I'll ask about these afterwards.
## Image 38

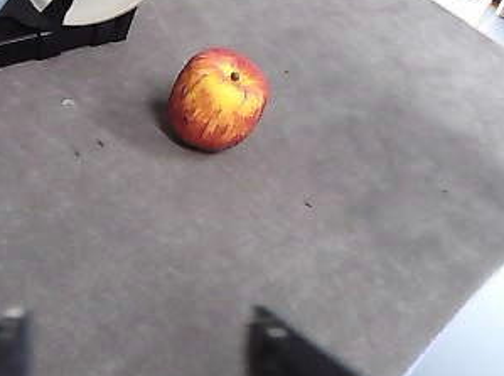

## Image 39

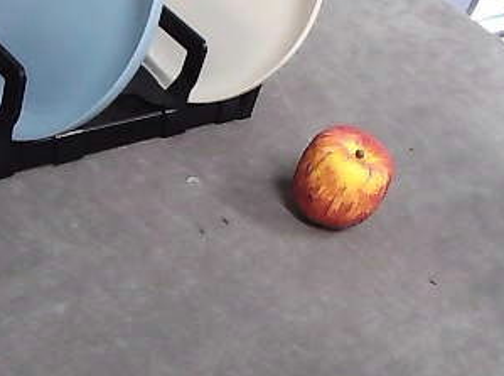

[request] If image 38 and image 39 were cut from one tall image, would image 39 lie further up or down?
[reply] Up
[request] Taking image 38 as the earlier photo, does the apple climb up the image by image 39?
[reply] No
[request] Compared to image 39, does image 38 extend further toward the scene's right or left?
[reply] Right
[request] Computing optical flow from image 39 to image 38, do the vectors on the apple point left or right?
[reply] Left
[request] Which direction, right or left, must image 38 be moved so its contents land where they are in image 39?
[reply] Right
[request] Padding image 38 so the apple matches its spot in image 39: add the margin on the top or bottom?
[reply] Top
